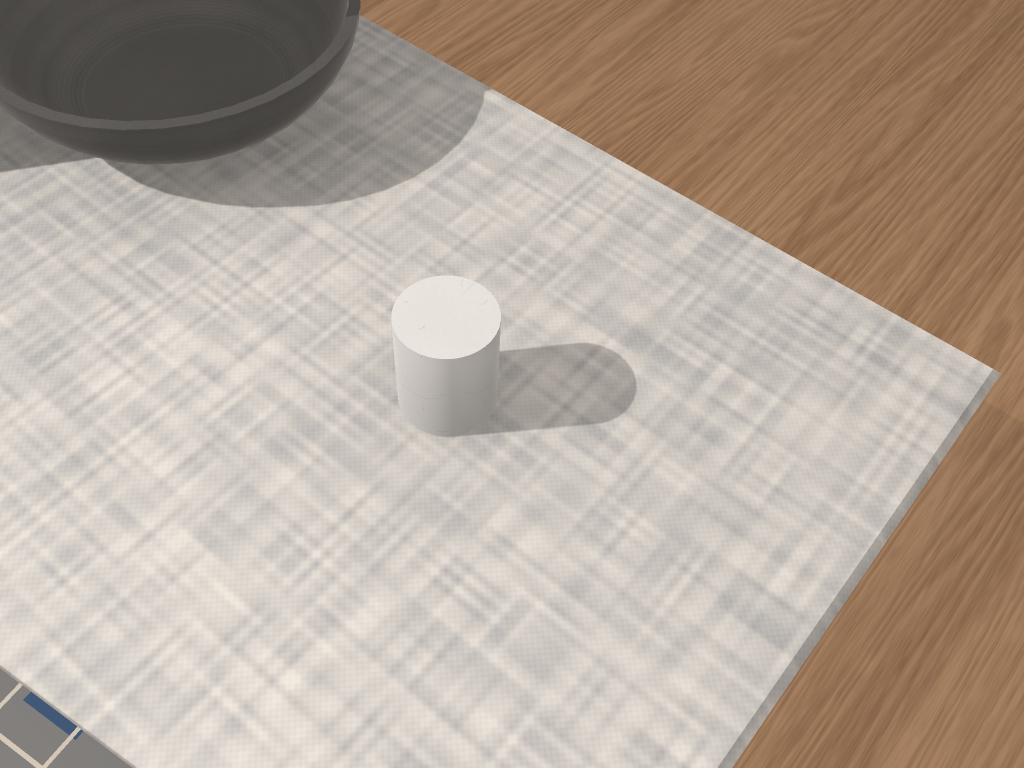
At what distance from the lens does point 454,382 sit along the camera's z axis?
20.4 cm

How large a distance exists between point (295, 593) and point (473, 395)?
5.2 cm

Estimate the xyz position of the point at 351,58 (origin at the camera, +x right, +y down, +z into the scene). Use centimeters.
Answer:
(-4.5, -9.2, 29.4)

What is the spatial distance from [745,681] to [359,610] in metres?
0.072

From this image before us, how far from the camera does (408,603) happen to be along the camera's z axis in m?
0.196

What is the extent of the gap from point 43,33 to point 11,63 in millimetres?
18

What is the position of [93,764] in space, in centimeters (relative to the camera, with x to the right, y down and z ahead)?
(-7.1, 6.4, 17.6)

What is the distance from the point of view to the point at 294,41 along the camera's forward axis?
28.6cm

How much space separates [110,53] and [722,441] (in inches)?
7.72

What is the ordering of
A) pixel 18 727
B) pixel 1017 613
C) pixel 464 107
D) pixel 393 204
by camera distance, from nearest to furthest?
1. pixel 18 727
2. pixel 393 204
3. pixel 464 107
4. pixel 1017 613

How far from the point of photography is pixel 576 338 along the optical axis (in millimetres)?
236

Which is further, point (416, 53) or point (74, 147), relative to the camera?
point (416, 53)

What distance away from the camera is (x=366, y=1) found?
1797mm

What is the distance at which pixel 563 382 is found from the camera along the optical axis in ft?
0.750

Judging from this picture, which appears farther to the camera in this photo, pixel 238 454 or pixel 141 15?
pixel 141 15

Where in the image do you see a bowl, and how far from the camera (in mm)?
(168,71), 281 mm

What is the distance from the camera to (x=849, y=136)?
5.355ft

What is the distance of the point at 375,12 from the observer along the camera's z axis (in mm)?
1779
